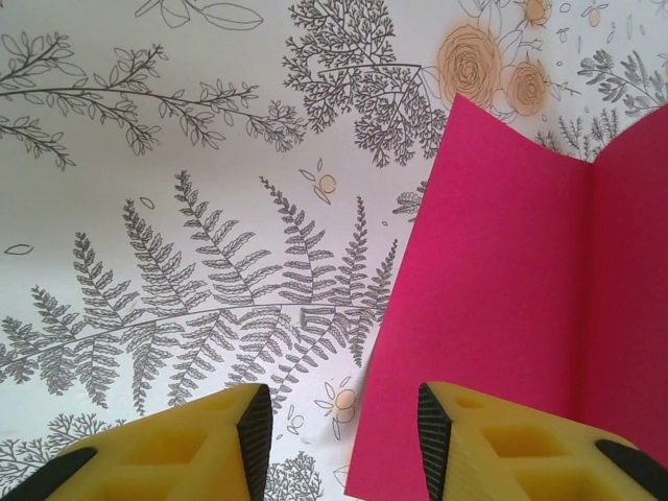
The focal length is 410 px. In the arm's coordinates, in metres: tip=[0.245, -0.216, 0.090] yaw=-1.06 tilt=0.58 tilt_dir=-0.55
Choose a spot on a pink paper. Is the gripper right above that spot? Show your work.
Pink paper: pixel (487, 308)
Spot straight below the gripper: (247, 309)
Gap right in the picture ≈ 0.122 m
Gap up in the picture ≈ -0.018 m
Picture right, in the arm's axes = (cos(yaw), sin(yaw)) = (cos(-1.06), sin(-1.06)) = (0.489, -0.872)
Picture up, in the arm's axes = (-sin(yaw), cos(yaw)) = (0.872, 0.489)
Move = gap right · picture right + gap up · picture up = 0.122 · (0.489, -0.872) + (-0.018) · (0.872, 0.489) = (0.044, -0.115) m
Target = tip + move = (0.245, -0.216) + (0.044, -0.115) = (0.289, -0.331) m
Length of the move = √(0.044² + (-0.115)²) = 0.123 m
Lined up (within 0.02 m)? 0.123 ≥ 0.02, so no
